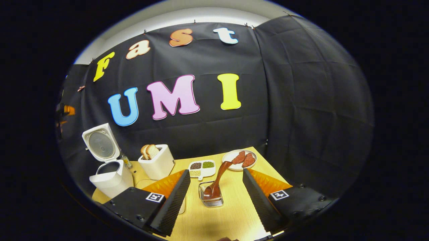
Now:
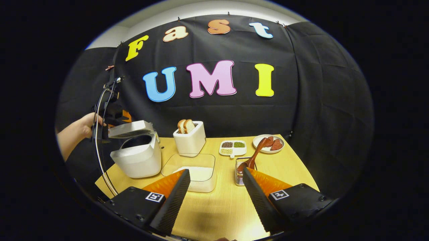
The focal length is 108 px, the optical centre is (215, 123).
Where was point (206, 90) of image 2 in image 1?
[168, 111]
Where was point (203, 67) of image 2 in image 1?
[163, 85]
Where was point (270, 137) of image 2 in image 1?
[241, 152]
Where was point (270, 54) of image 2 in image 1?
[234, 62]
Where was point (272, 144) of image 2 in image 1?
[244, 160]
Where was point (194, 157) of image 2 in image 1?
hidden
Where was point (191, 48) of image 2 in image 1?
[151, 65]
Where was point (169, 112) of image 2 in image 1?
[136, 136]
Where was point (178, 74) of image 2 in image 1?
[140, 95]
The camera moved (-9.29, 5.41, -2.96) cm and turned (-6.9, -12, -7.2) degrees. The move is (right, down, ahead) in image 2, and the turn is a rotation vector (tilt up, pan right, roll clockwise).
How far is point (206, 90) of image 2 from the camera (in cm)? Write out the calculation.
Same point in image 1: (168, 111)
Lens distortion: too large to triangulate
Depth ≈ 76.0 cm
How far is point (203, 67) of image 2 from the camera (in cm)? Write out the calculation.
Same point in image 1: (163, 85)
Lens distortion: too large to triangulate
Depth ≈ 68.9 cm
